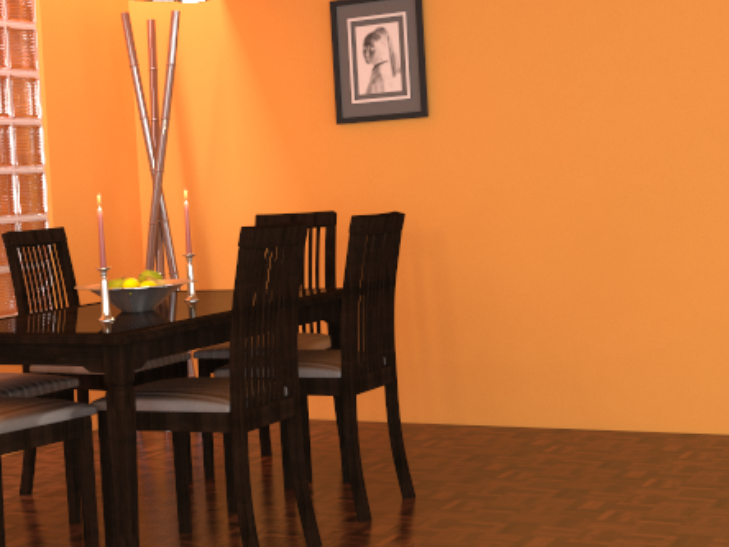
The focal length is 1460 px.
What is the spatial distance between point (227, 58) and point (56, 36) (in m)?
0.67

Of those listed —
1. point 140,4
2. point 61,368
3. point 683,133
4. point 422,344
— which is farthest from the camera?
point 140,4

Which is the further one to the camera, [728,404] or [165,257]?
[165,257]

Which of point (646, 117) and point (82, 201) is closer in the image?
point (646, 117)

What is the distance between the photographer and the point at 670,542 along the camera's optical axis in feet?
11.6

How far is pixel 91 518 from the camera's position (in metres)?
3.40

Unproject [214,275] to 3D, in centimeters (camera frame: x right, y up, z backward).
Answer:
(-59, -1, -570)

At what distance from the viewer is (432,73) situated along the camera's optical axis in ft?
17.2

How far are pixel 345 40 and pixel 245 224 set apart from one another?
82 centimetres

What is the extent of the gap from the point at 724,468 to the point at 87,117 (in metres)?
2.65

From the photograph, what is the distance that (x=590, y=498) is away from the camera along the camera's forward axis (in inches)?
159

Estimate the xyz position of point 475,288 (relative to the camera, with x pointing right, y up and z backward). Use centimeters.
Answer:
(39, -5, -525)

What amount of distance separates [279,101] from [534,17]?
103 centimetres

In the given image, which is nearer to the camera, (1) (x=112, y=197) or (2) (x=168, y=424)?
(2) (x=168, y=424)

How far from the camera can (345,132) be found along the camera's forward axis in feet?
17.8

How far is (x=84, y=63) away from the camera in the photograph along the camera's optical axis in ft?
18.1

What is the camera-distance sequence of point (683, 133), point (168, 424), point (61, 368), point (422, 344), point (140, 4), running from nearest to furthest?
point (168, 424) < point (61, 368) < point (683, 133) < point (422, 344) < point (140, 4)

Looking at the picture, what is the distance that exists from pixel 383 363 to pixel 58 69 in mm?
2028

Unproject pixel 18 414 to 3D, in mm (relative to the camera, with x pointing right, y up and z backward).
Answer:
(-777, -319, -3227)

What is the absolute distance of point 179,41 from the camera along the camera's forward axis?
18.7 ft

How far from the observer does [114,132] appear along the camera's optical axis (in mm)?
5673

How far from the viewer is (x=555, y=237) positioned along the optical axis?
5109 mm

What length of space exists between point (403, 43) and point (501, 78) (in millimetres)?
389
